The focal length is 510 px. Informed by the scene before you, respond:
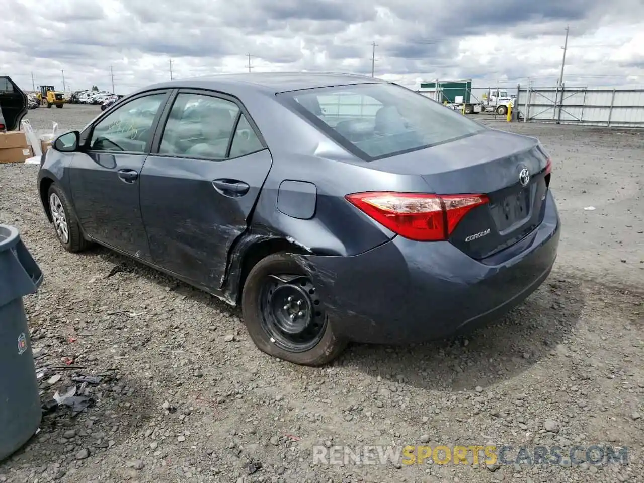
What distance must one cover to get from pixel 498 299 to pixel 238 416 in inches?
59.3

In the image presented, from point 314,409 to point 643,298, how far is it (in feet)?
9.12

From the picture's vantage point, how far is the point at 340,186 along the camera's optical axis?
258cm

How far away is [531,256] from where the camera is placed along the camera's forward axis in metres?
2.89

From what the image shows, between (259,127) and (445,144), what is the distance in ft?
3.61

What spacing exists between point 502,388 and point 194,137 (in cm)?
249

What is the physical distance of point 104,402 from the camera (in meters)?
2.80

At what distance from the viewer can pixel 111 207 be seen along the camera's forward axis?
4086 millimetres

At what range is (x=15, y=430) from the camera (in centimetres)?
234

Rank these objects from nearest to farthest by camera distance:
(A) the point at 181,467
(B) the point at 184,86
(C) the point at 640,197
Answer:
1. (A) the point at 181,467
2. (B) the point at 184,86
3. (C) the point at 640,197

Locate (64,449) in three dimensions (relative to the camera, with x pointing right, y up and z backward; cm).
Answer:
(-124, -100, -246)

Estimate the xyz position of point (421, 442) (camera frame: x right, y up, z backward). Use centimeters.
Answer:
(49, -98, -250)

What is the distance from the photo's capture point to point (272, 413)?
2729 millimetres

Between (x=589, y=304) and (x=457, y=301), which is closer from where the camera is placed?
(x=457, y=301)

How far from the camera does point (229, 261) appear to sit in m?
3.21

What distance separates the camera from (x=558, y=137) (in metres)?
18.1

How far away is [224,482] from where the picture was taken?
2.27 meters

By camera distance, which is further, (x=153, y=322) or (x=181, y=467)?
(x=153, y=322)

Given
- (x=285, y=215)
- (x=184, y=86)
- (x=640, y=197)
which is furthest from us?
(x=640, y=197)

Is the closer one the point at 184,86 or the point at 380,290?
the point at 380,290

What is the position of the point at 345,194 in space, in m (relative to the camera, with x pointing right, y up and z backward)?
(0.12, 0.24, -2.56)

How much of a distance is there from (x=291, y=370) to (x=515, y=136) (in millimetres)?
2127

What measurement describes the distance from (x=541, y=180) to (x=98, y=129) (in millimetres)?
3531
